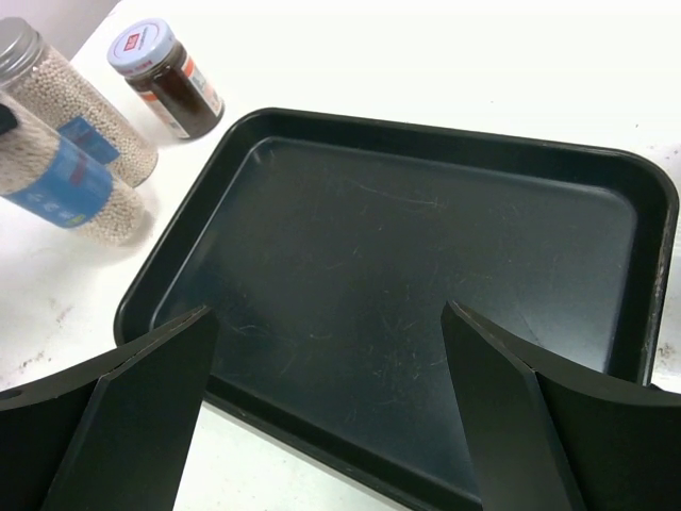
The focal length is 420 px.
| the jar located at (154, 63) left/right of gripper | left |
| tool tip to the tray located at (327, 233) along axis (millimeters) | 144 |
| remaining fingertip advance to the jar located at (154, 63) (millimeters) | 273 |
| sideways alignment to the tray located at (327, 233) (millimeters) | left by 6 |
